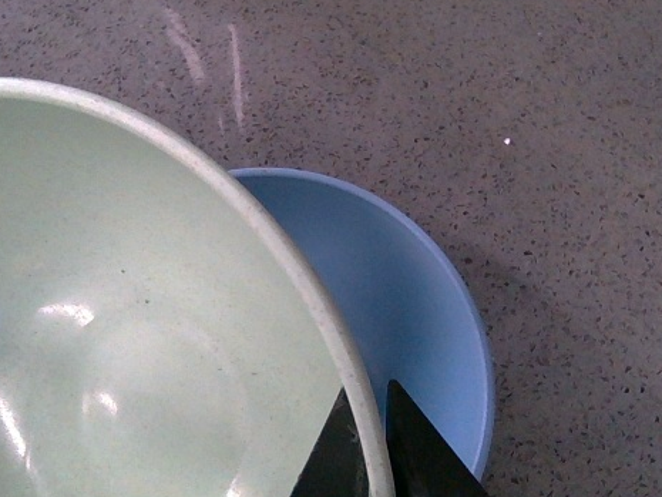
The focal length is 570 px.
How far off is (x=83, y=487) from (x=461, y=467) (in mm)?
102

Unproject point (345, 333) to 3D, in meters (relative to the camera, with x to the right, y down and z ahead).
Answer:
(0.002, 0.012, 0.078)

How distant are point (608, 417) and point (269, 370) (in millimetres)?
157

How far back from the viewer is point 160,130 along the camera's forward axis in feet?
0.253

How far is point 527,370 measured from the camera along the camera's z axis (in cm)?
22.4

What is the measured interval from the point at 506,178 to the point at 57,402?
0.669ft

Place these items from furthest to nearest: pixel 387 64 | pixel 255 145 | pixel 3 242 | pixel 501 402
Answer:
pixel 387 64, pixel 255 145, pixel 501 402, pixel 3 242

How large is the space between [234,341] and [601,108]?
231 mm

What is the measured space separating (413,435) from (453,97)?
0.743ft

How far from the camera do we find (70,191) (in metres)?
0.116

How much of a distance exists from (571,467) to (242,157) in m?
0.188

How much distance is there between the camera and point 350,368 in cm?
7.7

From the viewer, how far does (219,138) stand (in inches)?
10.58

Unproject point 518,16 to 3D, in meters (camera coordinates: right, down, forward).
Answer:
(0.098, -0.121, 0.302)

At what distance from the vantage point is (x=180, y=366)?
13.2 centimetres

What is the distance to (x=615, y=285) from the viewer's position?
0.239m

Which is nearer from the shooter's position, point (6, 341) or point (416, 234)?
point (6, 341)

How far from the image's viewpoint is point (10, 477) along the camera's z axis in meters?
0.135

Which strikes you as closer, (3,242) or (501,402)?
(3,242)

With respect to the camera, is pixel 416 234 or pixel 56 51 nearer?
pixel 416 234

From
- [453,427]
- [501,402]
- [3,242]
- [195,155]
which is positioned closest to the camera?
[195,155]

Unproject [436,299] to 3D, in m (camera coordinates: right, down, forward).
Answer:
(0.032, 0.016, 0.175)

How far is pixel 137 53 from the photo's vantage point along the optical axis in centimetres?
29.0
